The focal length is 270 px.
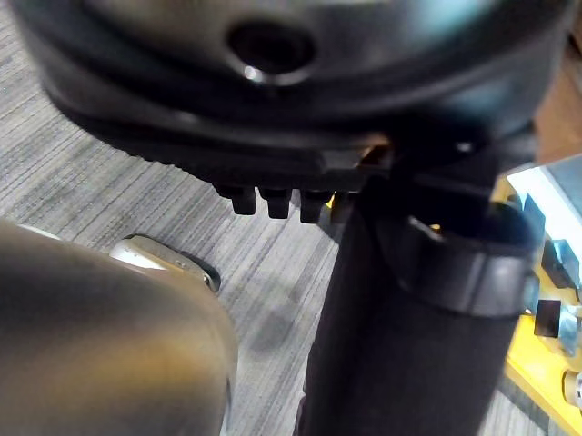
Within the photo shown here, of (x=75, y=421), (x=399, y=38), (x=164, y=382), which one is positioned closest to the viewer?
(x=399, y=38)

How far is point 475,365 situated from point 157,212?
22.77 inches

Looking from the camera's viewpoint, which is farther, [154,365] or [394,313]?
[154,365]

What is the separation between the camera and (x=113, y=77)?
45 mm

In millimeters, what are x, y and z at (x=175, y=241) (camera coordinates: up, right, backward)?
(-18, -248, -534)

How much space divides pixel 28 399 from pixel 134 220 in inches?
19.42

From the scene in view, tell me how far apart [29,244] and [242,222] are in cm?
47.3

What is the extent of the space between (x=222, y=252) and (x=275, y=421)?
371mm

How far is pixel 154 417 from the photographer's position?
0.118 metres

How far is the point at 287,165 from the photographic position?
63mm

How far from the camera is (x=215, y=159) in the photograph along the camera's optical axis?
0.201ft

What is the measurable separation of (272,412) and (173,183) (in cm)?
51.7

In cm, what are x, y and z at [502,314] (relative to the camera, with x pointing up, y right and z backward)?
(-1.4, 3.3, -4.4)

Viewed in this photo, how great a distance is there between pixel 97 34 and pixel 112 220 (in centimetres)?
56.3

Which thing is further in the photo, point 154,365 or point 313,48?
point 154,365

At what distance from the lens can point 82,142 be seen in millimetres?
502

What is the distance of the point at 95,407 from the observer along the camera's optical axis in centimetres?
10.1

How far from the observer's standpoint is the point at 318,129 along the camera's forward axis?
1.94 inches

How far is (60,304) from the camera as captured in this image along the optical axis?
11.0 centimetres

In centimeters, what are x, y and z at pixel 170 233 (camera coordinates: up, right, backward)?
(-0.3, -25.9, -53.3)

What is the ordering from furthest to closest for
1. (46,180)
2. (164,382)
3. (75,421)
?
(46,180)
(164,382)
(75,421)

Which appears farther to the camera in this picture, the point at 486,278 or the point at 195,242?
the point at 195,242

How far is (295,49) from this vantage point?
0.134 ft
